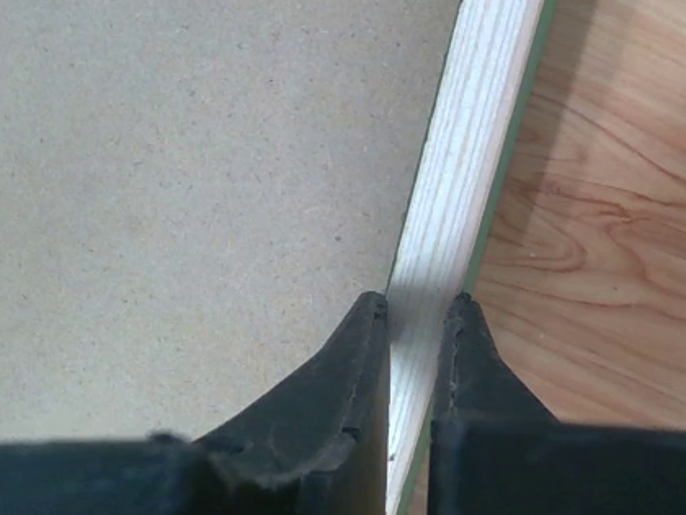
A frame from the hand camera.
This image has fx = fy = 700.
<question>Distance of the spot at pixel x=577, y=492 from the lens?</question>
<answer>That's 3.2 centimetres.</answer>
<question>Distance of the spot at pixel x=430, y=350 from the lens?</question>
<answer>That's 14.4 centimetres.</answer>
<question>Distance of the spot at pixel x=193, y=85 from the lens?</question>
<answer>That's 16.7 centimetres.</answer>
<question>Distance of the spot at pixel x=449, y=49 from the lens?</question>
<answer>That's 13.5 centimetres.</answer>
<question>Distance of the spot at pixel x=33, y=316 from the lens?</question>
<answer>That's 20.1 centimetres.</answer>
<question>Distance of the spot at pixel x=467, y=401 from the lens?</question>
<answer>That's 8.8 centimetres.</answer>
